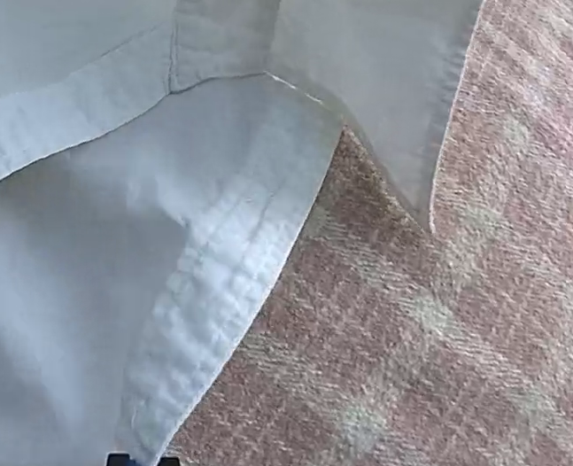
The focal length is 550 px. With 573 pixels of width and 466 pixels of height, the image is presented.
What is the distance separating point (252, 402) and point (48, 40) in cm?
11.9

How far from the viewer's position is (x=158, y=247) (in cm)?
13.5

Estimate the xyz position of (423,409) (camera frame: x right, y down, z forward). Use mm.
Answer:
(44, 51, 157)

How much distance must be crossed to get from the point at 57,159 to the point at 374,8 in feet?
0.31

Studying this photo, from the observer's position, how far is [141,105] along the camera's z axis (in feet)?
0.47

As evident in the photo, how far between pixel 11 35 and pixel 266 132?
7.8cm

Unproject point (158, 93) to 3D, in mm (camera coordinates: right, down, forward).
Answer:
(-34, -39, 147)

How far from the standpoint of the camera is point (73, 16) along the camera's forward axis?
143 millimetres

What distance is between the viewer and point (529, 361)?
0.551 feet

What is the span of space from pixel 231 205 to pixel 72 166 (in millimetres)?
43

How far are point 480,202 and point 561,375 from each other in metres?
0.06

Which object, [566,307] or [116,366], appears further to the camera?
[566,307]

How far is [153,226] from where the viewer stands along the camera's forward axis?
0.14 meters

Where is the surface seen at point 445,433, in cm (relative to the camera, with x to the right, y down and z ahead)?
(5.2, 5.8, 15.6)

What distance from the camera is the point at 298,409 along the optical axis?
0.494ft

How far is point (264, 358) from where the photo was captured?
154 mm

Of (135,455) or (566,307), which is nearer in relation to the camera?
(135,455)

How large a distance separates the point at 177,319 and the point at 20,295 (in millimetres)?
41

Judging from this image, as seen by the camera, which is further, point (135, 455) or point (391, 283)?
point (391, 283)

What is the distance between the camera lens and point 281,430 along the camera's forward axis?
148 mm

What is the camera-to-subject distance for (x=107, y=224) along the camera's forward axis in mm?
134
